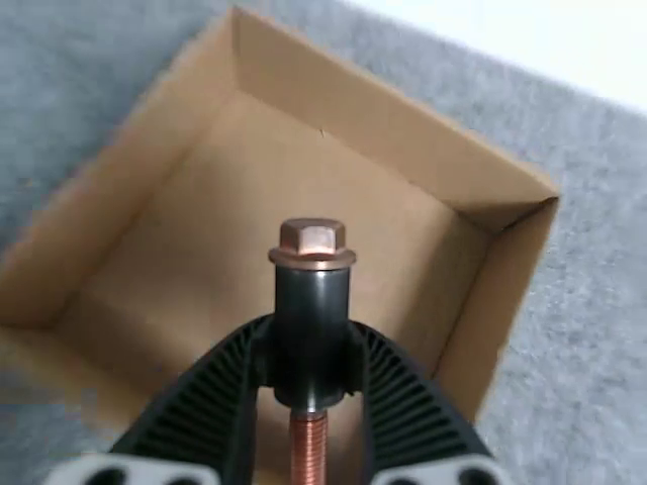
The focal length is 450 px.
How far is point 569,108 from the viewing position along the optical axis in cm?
26.7

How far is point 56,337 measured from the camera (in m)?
0.186

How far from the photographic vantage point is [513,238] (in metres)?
0.208

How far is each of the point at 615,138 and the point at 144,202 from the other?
0.261 meters

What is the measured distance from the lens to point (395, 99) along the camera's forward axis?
192 millimetres

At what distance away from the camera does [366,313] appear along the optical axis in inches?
8.10

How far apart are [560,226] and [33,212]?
25.4 cm

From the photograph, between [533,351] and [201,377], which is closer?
[201,377]

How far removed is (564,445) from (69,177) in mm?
252

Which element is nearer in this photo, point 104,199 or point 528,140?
point 104,199

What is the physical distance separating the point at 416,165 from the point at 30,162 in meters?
0.176

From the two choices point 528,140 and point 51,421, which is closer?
point 51,421

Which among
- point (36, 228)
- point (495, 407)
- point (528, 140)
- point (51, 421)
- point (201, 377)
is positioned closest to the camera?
point (201, 377)

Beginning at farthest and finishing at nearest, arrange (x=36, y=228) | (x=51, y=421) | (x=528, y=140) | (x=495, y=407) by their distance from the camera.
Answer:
1. (x=528, y=140)
2. (x=495, y=407)
3. (x=51, y=421)
4. (x=36, y=228)

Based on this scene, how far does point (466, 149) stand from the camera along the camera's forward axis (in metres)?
0.194

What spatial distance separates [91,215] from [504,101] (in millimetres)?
222

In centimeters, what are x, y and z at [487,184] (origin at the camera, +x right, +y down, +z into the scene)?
(6.8, -2.6, 20.2)

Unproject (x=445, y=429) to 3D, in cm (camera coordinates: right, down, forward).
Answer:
(2.0, 3.5, 8.5)

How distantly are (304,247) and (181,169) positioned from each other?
130 millimetres

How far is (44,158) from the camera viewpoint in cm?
20.7

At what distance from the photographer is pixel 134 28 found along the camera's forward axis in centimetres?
23.7

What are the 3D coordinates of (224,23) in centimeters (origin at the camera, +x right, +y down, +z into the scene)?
(-4.6, -9.3, 19.4)

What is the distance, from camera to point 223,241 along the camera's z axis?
0.680 feet
